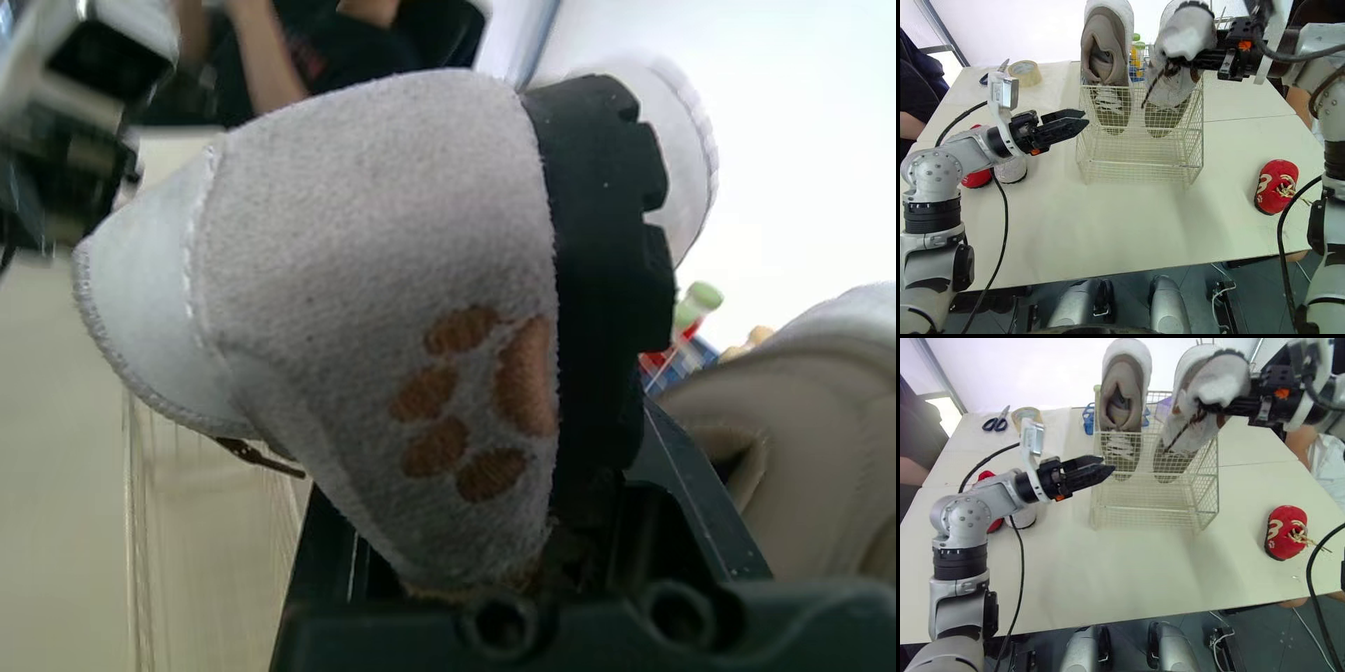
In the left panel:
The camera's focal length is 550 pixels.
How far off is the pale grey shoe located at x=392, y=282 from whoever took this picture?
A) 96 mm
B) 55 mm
B)
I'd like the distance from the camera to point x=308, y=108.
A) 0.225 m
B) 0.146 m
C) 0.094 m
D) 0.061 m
D)
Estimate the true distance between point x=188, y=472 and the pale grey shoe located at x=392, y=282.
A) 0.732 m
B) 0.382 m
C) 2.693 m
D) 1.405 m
B)
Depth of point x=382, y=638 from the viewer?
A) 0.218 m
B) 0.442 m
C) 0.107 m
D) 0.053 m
D)
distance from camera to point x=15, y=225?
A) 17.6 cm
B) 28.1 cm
A)
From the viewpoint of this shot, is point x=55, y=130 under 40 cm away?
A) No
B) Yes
B)
